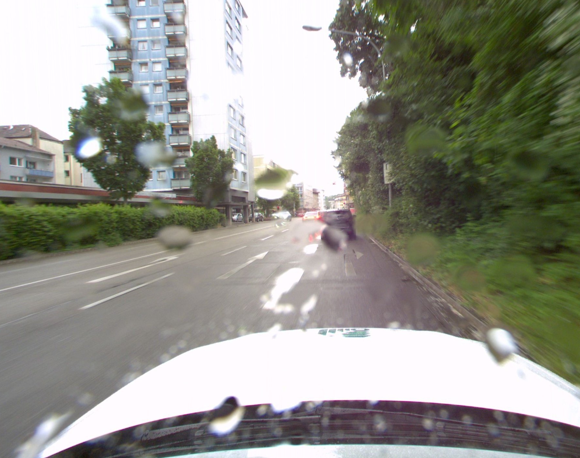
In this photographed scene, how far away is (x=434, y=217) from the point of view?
756cm

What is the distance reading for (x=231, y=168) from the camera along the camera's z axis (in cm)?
3655

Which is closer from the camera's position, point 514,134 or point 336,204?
point 514,134

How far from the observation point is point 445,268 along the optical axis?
5.89 metres

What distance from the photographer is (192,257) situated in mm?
11567

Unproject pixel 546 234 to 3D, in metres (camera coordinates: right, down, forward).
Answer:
(3.23, 0.08, 3.50)

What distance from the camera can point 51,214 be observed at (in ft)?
56.5

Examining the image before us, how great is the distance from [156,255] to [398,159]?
9.65 m

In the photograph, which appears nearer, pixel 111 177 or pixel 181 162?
pixel 111 177

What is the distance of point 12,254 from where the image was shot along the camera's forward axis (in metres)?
15.3

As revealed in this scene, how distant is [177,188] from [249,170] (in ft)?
38.4

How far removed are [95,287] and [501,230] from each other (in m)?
8.11

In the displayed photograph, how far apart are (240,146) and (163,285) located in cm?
4020

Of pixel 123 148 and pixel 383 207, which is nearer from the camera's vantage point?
pixel 383 207

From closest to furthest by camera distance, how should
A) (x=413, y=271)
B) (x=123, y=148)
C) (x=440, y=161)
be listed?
(x=440, y=161)
(x=413, y=271)
(x=123, y=148)

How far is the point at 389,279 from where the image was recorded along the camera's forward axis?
6.70 meters

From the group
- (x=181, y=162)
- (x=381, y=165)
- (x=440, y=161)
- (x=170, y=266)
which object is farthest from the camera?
(x=181, y=162)

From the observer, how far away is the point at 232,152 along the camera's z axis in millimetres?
37636

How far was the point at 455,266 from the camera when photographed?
511 cm

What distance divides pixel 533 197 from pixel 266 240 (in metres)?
14.8

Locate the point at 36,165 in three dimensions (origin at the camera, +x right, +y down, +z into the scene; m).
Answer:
(-39.60, -10.27, 56.87)

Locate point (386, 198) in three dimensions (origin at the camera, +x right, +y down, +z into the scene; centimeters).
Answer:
(464, -142, 1441)

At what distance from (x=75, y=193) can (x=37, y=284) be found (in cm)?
1946
